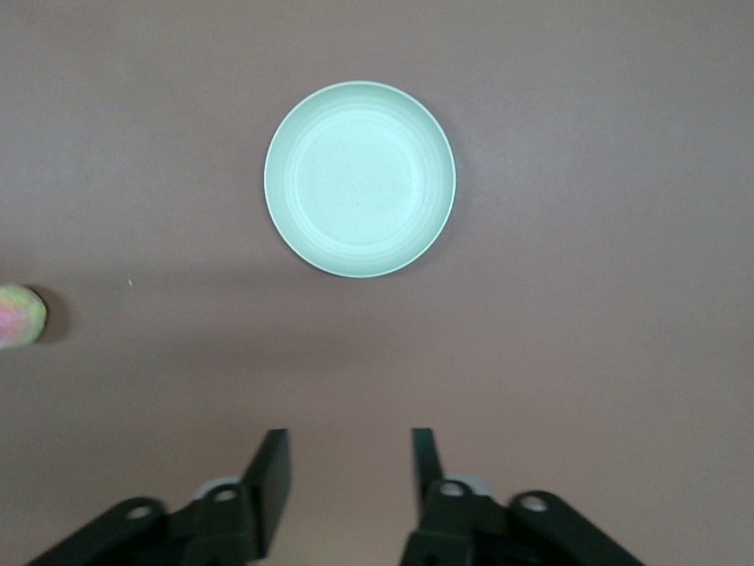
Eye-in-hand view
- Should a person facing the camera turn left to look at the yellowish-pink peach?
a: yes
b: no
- b: no
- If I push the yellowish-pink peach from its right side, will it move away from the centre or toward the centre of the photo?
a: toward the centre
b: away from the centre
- b: away from the centre
